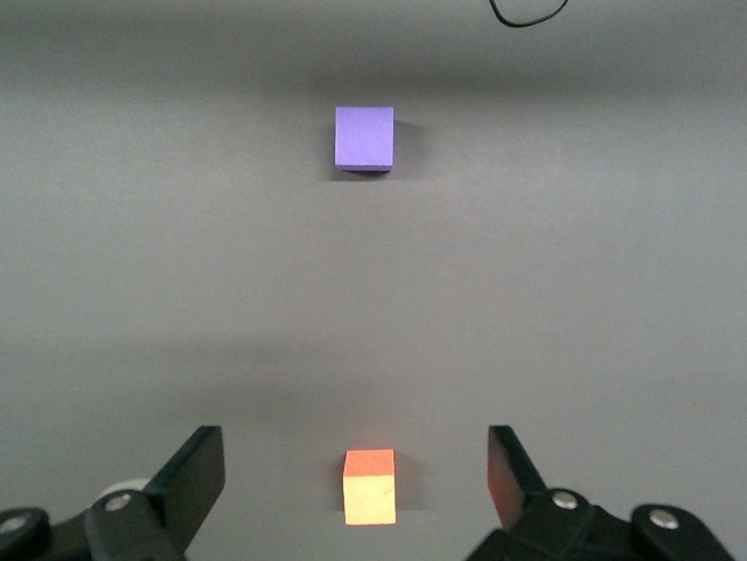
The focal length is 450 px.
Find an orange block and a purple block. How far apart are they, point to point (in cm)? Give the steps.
Orange block: at (369, 468), depth ≈ 54.9 cm
Purple block: at (364, 129), depth ≈ 47.0 cm
Difference across the image ≈ 38.5 cm
Depth difference = 54.9 - 47.0 = 7.9 cm
Total distance = sqrt(difference across the image^2 + depth difference^2) = sqrt(38.5^2 + 7.9^2) = 39.3 cm
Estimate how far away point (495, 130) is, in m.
0.521
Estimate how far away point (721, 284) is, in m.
0.543
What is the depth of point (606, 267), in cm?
54.2
